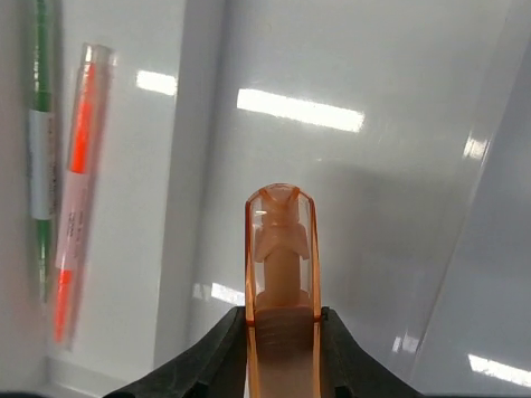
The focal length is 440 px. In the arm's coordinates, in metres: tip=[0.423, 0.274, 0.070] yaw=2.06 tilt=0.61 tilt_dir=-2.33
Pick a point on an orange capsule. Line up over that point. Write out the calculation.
Orange capsule: pixel (281, 265)
Where the gripper would land: (283, 318)
Gap right in the image ≈ 0.002 m
Gap up in the image ≈ 0.021 m
Image right, in the arm's axes = (cos(yaw), sin(yaw)) = (cos(2.06), sin(2.06)) = (-0.470, 0.883)
Image up, in the arm's axes = (-sin(yaw), cos(yaw)) = (-0.883, -0.470)
Move = gap right × image right + gap up × image up = 0.002 × (-0.470, 0.883) + 0.021 × (-0.883, -0.470) = (-0.019, -0.008) m
Target = tip + move = (0.423, 0.274) + (-0.019, -0.008) = (0.404, 0.266) m
Distance to move = √((-0.019)² + (-0.008)²) = 0.021 m
Lined up before moving (within 0.02 m)? 0.021 ≥ 0.02, so no
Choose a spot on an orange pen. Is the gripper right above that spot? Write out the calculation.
Orange pen: pixel (74, 187)
Where the gripper would land: (283, 318)
Gap right in the image ≈ -0.107 m
Gap up in the image ≈ 0.037 m
Image right, in the arm's axes = (cos(yaw), sin(yaw)) = (cos(2.06), sin(2.06)) = (-0.470, 0.883)
Image up, in the arm's axes = (-sin(yaw), cos(yaw)) = (-0.883, -0.470)
Move = gap right × image right + gap up × image up = -0.107 × (-0.470, 0.883) + 0.037 × (-0.883, -0.470) = (0.018, -0.112) m
Target = tip + move = (0.423, 0.274) + (0.018, -0.112) = (0.441, 0.162) m
Distance to move = √(0.018² + (-0.112)²) = 0.113 m
Lined up (within 0.02 m)? 0.113 ≥ 0.02, so no
